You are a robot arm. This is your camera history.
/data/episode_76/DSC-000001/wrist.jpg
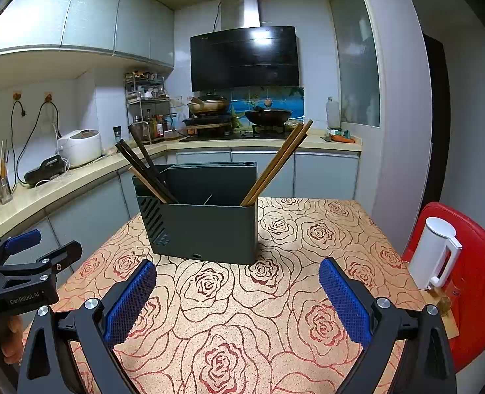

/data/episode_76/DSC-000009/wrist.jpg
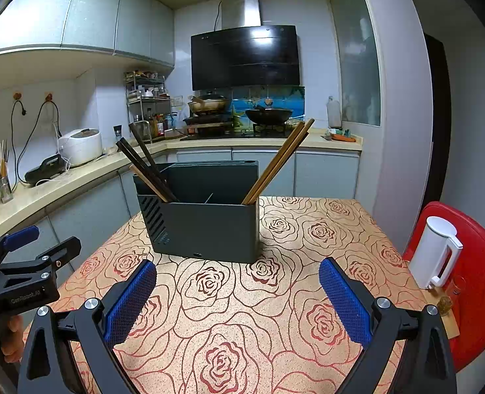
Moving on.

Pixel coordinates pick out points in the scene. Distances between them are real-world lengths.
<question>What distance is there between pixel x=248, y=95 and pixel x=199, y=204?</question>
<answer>1484 mm.</answer>
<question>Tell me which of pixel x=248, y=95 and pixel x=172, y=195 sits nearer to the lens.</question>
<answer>Pixel x=172, y=195.</answer>
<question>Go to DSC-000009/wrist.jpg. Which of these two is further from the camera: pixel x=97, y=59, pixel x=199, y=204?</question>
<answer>Pixel x=97, y=59.</answer>
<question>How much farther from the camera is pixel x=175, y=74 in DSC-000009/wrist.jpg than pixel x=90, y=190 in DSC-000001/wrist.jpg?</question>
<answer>863 mm.</answer>
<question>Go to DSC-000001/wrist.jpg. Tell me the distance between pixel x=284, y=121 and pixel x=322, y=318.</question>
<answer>1263 mm.</answer>
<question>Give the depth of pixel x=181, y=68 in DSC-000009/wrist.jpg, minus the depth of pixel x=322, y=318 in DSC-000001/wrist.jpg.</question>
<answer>1285 mm.</answer>
